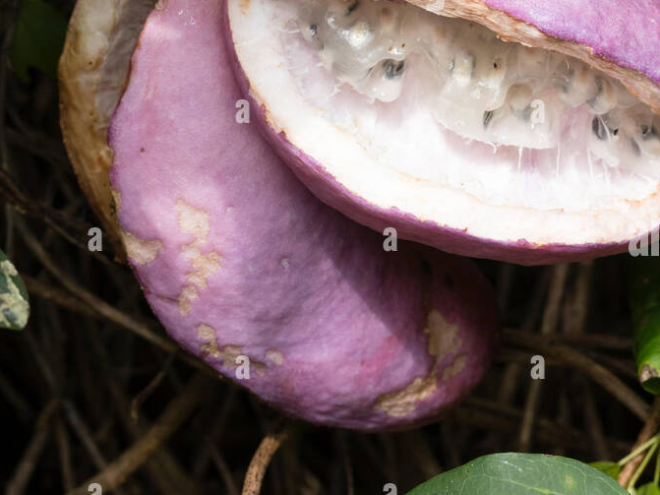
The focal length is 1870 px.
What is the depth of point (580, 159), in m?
0.307
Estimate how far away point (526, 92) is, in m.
0.307
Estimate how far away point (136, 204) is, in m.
0.312
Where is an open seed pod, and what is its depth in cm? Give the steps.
Location: (249, 218)
Endpoints: (77, 5), (417, 423)
Size in pixels = √((417 − 77)² + (423 − 5)²) = 539 px
True size ≈ 9.1 cm
Depth = focal length × true size / size in pixels = 1870 × 9.1 / 539 = 31.6 cm
